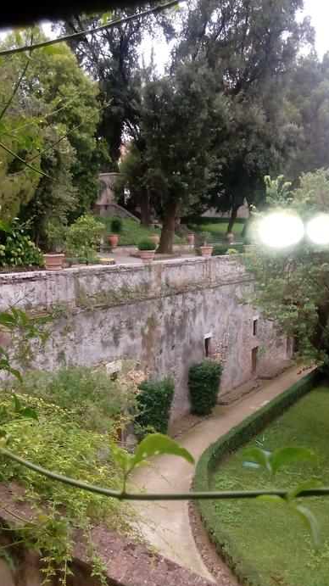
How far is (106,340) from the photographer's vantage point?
919 centimetres

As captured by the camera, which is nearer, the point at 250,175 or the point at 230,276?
the point at 230,276

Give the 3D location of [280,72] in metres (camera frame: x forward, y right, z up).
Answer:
(19.49, 5.03, 9.58)

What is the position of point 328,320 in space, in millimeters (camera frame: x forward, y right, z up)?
(10822, 3990, -662)

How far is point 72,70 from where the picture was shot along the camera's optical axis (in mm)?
16599

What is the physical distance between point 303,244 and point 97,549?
853 cm

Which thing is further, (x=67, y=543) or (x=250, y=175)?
(x=250, y=175)

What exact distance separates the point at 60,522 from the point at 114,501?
75 centimetres

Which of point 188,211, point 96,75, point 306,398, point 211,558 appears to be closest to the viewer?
point 211,558

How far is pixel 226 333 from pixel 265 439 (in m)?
3.53

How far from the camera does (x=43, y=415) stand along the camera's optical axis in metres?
3.43

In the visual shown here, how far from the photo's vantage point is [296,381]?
1467 cm

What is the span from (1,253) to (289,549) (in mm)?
8083

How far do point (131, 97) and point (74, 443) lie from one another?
66.0 feet

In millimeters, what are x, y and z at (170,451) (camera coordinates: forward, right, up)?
(667, 10, -238)

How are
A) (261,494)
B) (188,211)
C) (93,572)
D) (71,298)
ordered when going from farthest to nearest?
(188,211)
(71,298)
(93,572)
(261,494)

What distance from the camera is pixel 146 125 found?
18.2 meters

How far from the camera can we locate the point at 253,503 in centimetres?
766

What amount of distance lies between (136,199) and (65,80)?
42.4ft

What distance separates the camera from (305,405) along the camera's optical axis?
40.5 ft

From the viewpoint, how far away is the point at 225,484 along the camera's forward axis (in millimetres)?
8291

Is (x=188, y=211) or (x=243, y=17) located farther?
(x=188, y=211)

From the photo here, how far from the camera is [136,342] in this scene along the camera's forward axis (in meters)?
9.96
